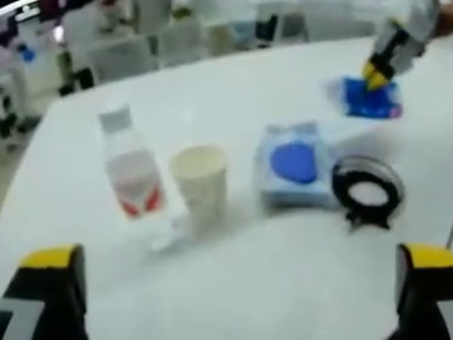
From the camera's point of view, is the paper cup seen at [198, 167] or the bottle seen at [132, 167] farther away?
the paper cup
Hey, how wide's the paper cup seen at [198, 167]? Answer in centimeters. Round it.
6 centimeters
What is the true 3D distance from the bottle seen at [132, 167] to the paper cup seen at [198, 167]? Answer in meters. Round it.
0.09 meters
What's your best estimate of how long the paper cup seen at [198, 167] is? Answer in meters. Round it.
0.10 meters
